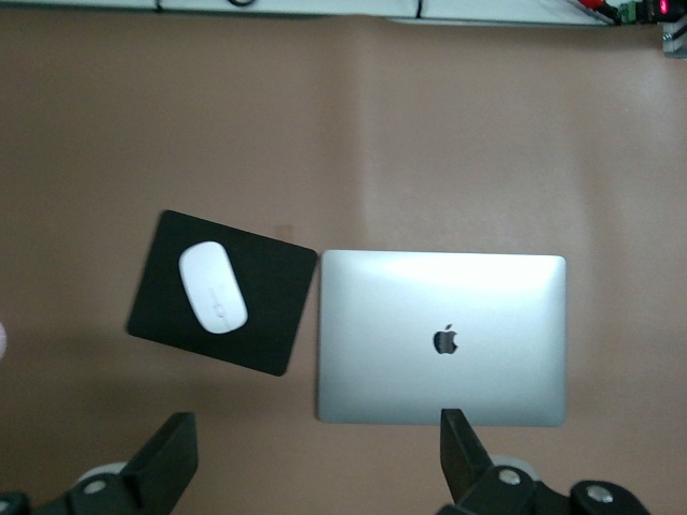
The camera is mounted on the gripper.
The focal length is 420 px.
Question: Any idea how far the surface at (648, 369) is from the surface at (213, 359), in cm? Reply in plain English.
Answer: The Euclidean distance from the surface at (648, 369) to the surface at (213, 359) measures 54.5 cm.

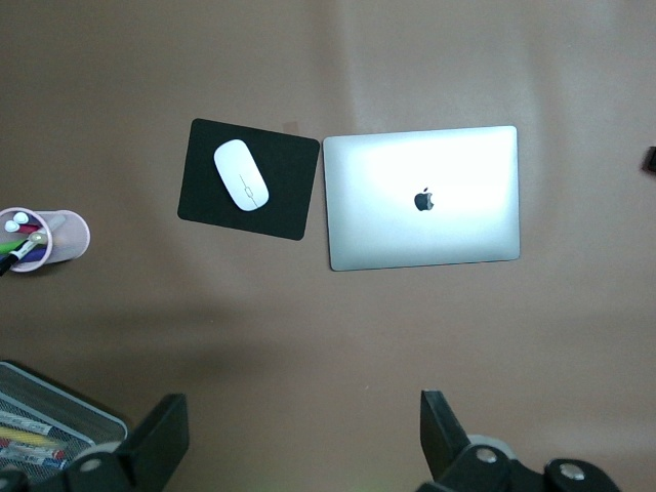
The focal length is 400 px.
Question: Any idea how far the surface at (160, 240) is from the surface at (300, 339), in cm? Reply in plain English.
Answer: The Euclidean distance from the surface at (160, 240) to the surface at (300, 339) measures 28.1 cm.

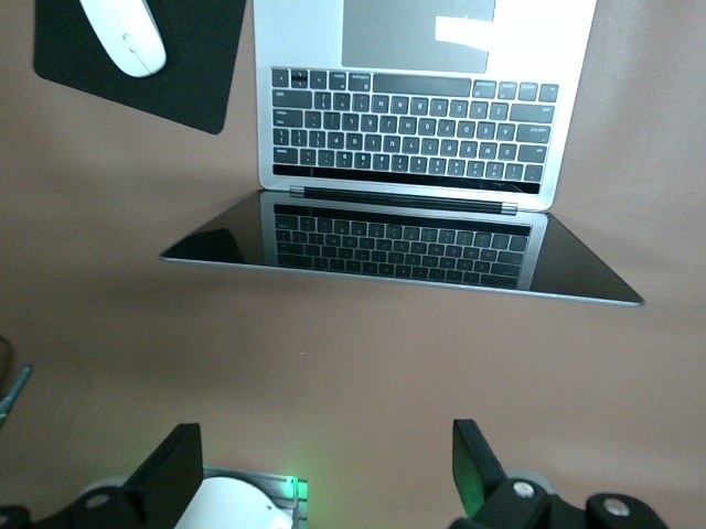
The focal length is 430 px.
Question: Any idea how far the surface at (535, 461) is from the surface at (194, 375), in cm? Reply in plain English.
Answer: The Euclidean distance from the surface at (535, 461) to the surface at (194, 375) measures 45.7 cm.

